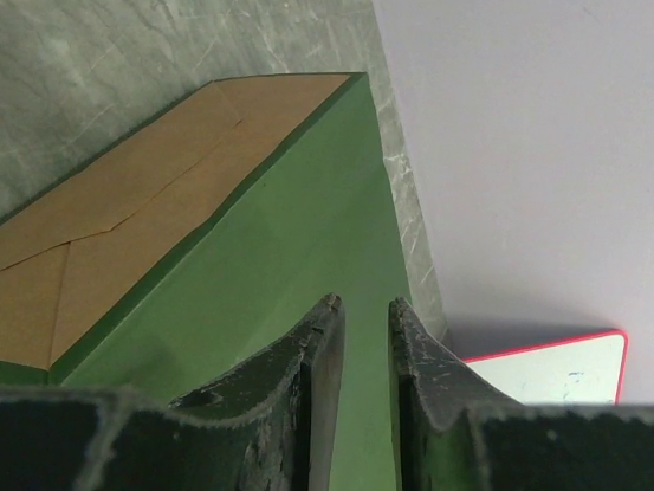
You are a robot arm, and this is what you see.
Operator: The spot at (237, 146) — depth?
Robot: 22.3cm
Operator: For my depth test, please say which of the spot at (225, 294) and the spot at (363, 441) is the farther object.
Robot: the spot at (363, 441)
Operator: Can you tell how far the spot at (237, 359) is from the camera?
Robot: 19.8cm
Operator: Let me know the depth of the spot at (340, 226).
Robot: 25.6cm
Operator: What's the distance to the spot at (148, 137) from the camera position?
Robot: 25.9cm
